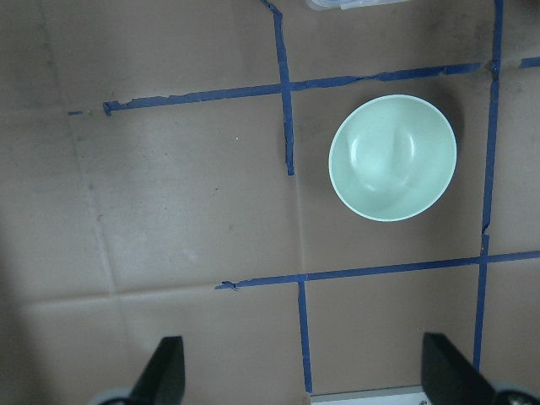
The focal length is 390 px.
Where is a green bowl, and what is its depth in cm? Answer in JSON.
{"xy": [392, 149], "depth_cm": 45.6}
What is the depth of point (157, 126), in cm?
45.0
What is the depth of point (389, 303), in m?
0.521
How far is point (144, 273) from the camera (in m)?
0.504
